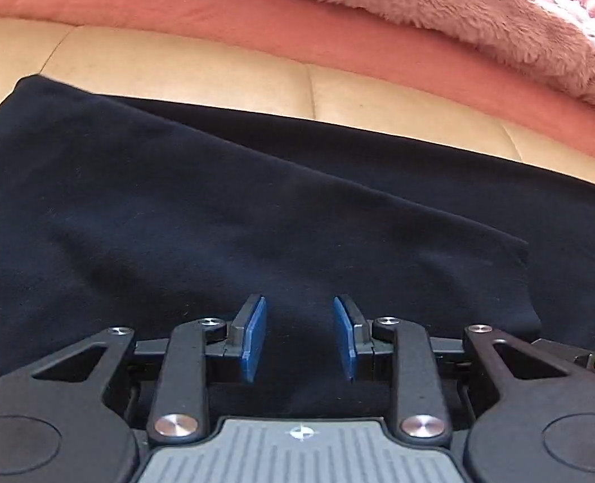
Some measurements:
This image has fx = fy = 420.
(1) What's the distance from my viewpoint to the spot at column 235, row 82 (centimeters)? Digits only.
Solution: 27.4
(2) Please identify which of the spot at column 461, row 5 and the spot at column 510, row 261 is nearest the camera.
Solution: spot at column 510, row 261
(3) what's the real distance the spot at column 461, row 5 to the spot at column 510, row 261
Measure in centimeters. Digits only.
Solution: 26.6
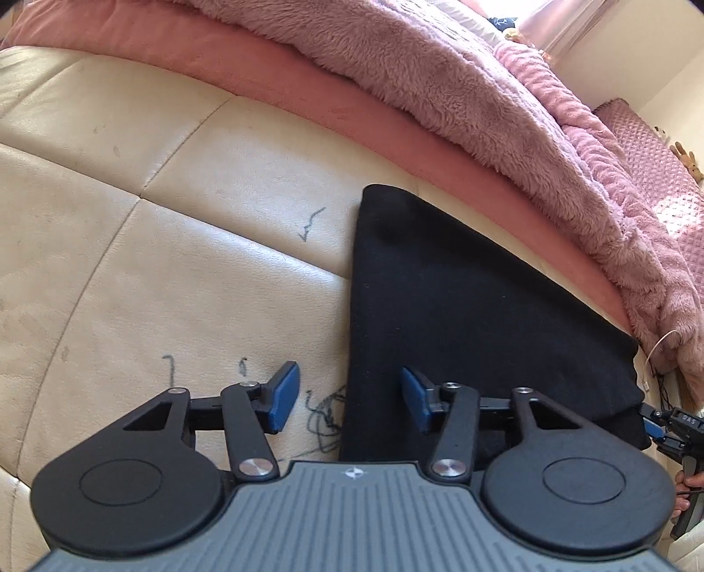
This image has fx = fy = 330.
(4) What's the distance from my viewpoint to the spot at column 370, row 433 (centimeters)? Digits only.
Solution: 15.0
(5) Please identify which of the spot at column 162, row 406 and the spot at column 113, row 288 is nearest the camera.
Solution: spot at column 162, row 406
(6) what's the real distance the spot at column 113, row 288 to the spot at column 81, row 288
Measure in centimeters. Digits only.
Solution: 1.9
